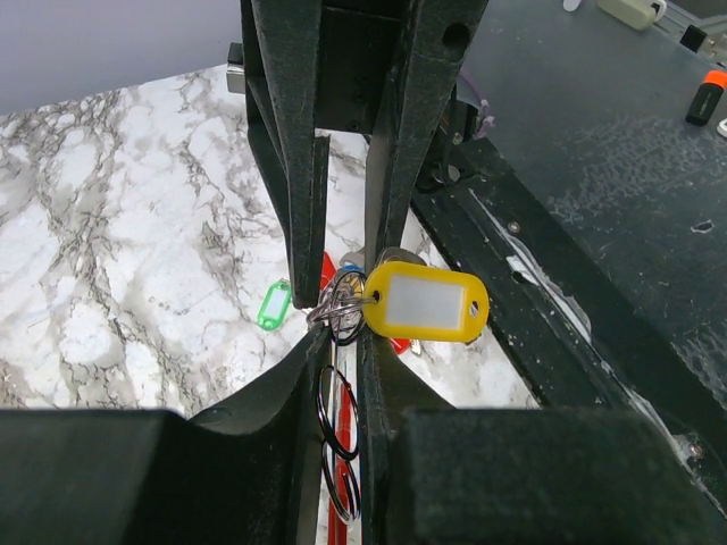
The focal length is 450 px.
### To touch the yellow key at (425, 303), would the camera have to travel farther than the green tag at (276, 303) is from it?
no

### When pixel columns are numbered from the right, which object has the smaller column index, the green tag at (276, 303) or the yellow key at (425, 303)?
the yellow key

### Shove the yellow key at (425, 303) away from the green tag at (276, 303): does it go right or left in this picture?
right

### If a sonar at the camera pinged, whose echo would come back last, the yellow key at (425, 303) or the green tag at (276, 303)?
the green tag

